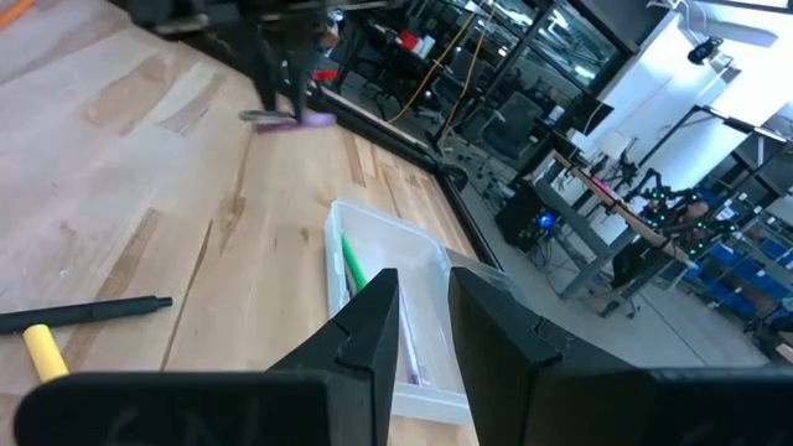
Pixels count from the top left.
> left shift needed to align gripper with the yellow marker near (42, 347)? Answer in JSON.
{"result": true}
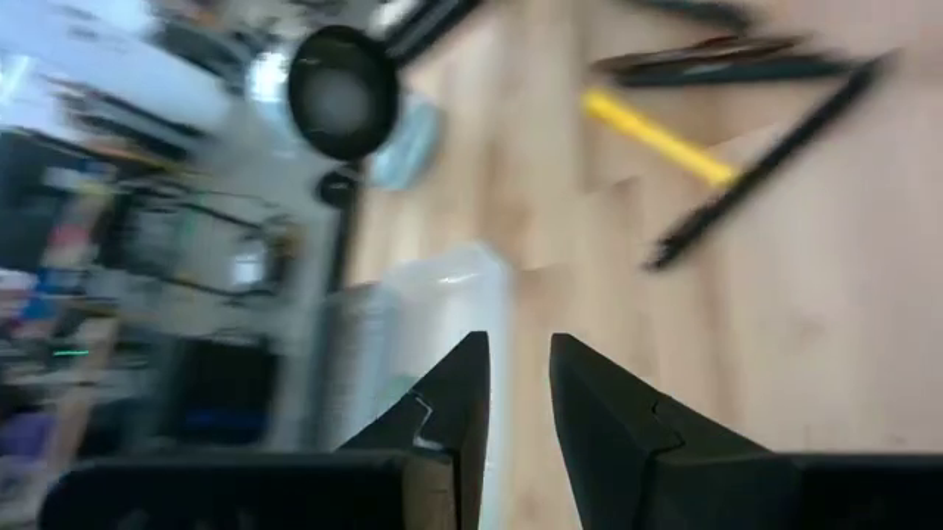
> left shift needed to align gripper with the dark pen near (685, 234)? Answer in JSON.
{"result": false}
